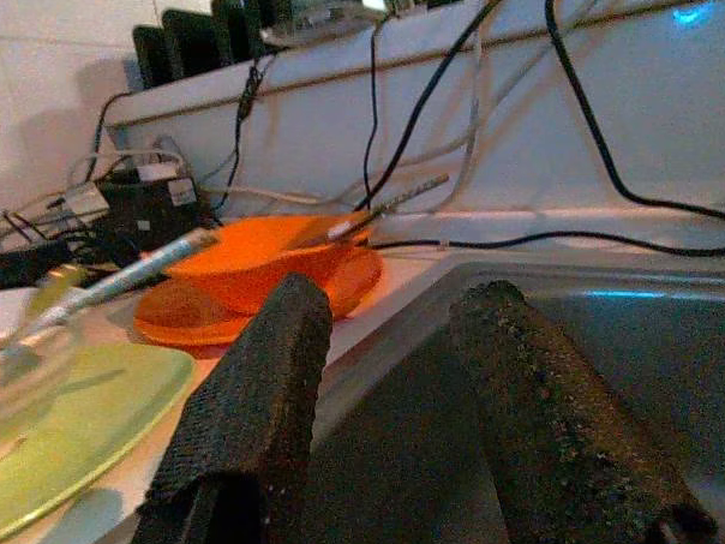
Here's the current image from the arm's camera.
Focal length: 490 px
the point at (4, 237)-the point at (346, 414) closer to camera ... the point at (346, 414)
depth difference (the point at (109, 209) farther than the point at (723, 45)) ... 297 millimetres
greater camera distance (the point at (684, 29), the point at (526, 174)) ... the point at (526, 174)
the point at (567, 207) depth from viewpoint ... 450 millimetres
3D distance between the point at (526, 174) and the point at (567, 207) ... 48 millimetres
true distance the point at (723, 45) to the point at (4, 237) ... 842 millimetres
